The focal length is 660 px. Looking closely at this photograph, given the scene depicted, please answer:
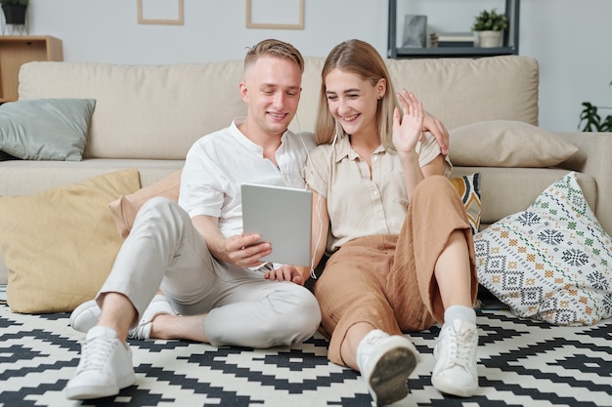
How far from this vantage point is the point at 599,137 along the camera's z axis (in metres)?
2.19

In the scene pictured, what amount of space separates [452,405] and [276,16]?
315 centimetres

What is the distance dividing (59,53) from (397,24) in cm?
204

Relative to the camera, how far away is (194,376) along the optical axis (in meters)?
1.40

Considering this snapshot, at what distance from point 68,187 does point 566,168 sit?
5.57 feet

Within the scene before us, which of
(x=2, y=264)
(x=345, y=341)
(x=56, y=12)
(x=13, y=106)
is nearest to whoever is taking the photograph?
(x=345, y=341)

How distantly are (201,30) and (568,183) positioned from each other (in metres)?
2.59

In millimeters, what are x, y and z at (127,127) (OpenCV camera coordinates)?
(-734, -314, 2723)

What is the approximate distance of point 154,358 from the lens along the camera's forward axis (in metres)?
1.51

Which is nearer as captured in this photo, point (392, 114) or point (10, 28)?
point (392, 114)

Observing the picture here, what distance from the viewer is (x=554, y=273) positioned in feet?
6.21

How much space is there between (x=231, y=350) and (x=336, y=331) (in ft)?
0.91

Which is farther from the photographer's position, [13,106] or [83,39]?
[83,39]

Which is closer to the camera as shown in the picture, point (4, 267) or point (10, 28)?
point (4, 267)

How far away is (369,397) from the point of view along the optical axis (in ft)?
4.21

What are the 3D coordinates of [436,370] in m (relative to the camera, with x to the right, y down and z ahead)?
(0.26, 0.33, 1.31)

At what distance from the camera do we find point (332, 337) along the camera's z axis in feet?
4.91

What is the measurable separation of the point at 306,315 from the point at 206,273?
10.6 inches

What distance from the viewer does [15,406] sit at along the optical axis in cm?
122

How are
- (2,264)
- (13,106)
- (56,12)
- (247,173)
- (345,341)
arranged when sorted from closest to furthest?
(345,341) → (247,173) → (2,264) → (13,106) → (56,12)

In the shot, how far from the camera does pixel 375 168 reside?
5.89ft

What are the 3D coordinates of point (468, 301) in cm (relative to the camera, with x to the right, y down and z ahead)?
(34, 20, 137)

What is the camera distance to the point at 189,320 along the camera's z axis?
1.65m
